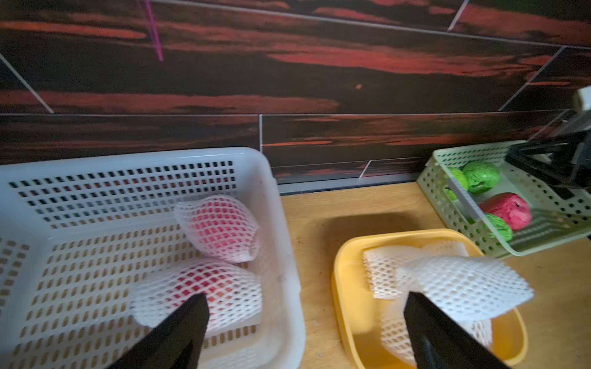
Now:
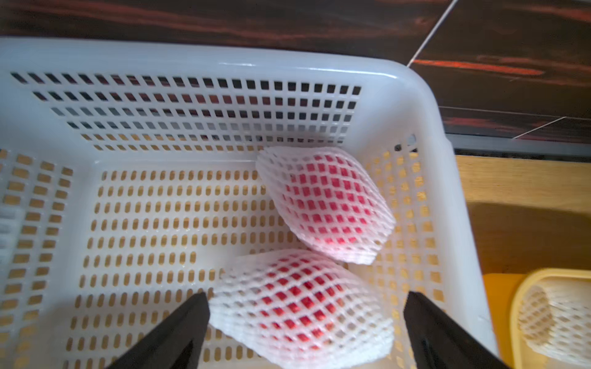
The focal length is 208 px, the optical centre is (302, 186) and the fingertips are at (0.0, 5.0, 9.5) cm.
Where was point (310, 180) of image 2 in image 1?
[205, 214]
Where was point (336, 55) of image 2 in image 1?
[212, 148]
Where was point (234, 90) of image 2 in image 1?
[156, 173]
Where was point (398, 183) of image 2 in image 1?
[261, 207]
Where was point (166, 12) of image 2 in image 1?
[113, 141]
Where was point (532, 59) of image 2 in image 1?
[319, 137]
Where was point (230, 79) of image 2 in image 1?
[153, 167]
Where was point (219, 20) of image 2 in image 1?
[146, 141]
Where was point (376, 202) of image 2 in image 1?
[245, 217]
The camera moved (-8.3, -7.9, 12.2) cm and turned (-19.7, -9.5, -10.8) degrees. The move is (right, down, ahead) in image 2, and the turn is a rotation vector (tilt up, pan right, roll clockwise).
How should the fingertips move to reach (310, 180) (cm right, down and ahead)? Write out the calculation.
Same point in image 1: (205, 214)
Lens distortion: small
With the camera's turn undone = (205, 214) rotated by (19.7, 9.5, 10.8) degrees = (246, 127)
Shift in x = 246 − 310 = -64 px
Pixels from centre = 246 − 302 = -56 px
Depth = (focal length × move right − pixels from centre × move ahead) / shift = (208 × (-8.3) − (-56) × 12.2) / (-64) = (-1726.4 − (-683.2)) / (-64) = -1043.2 / (-64) = 16.3 cm
Right of the camera = (x − centre x) × depth / focal length = (310 − 302) × 16.3 / 208 = 0.6 cm
Down from the camera = (y − centre y) × depth / focal length = (180 − 186) × 16.3 / 208 = -0.5 cm
Offset = (right, down, depth) − fingertips = (0.6, -0.5, 16.3) − (0.0, 5.0, 9.5) = (0.6, -5.5, 6.8) cm
Between the fingers? no
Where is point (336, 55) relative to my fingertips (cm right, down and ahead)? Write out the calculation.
Same point in image 1: (212, 148)
Lens distortion: small
With the camera's turn undone = (212, 148) rotated by (19.7, 9.5, 10.8) degrees = (257, 55)
Shift in x = 257 − 336 = -79 px
Pixels from centre = 257 − 302 = -45 px
Depth = (focal length × move right − pixels from centre × move ahead) / shift = (208 × (-8.3) − (-45) × 12.2) / (-79) = (-1726.4 − (-549)) / (-79) = -1177.4 / (-79) = 14.9 cm
Right of the camera ≈ 2.4 cm
Down from the camera ≈ -8.9 cm
Offset = (right, down, depth) − fingertips = (2.4, -8.9, 14.9) − (0.0, 5.0, 9.5) = (2.4, -13.9, 5.4) cm
Between the fingers? no
